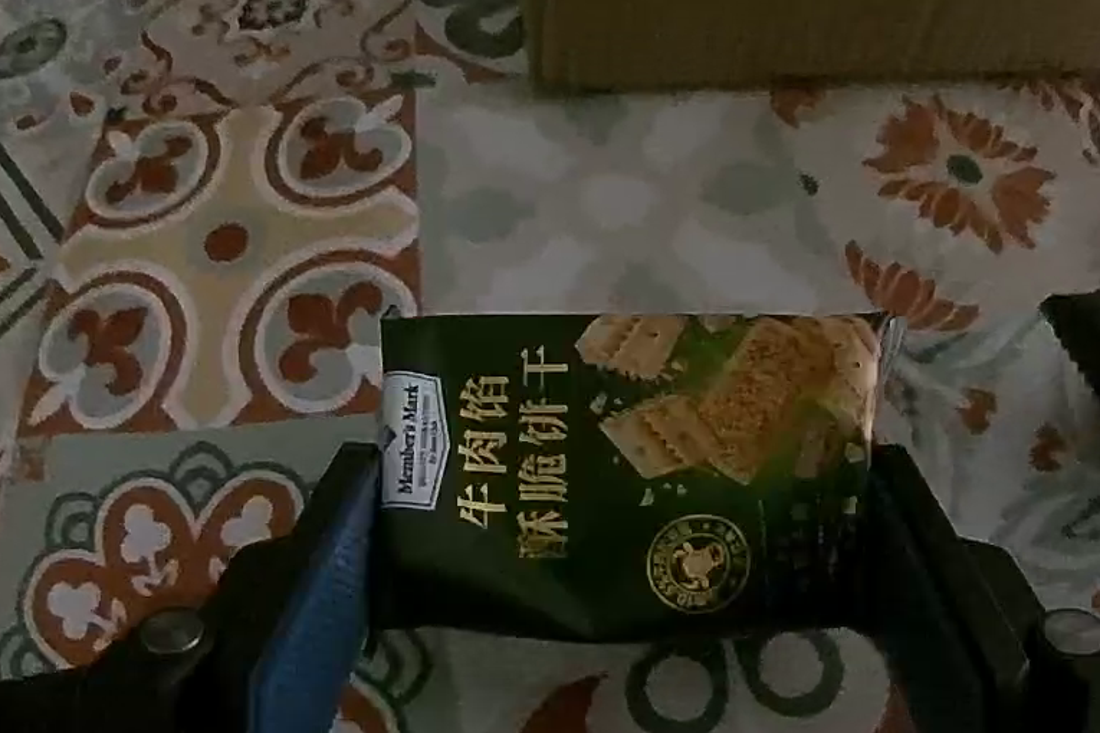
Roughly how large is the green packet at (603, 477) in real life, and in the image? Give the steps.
Actual size: about 6.3 cm
Endpoints: (381, 477), (866, 477)
Size in the image = 866 - 381 = 485 px
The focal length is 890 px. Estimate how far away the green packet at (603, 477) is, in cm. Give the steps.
Distance from the camera = focal length * actual size / size in the image = 890 * 6.3 / 485 = 11.6 cm
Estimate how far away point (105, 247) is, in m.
0.18
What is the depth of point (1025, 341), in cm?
17.8
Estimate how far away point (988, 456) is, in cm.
15.9
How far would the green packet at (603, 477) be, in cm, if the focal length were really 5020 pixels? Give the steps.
Distance from the camera = focal length * actual size / size in the image = 5020 * 6.3 / 485 = 65.2 cm
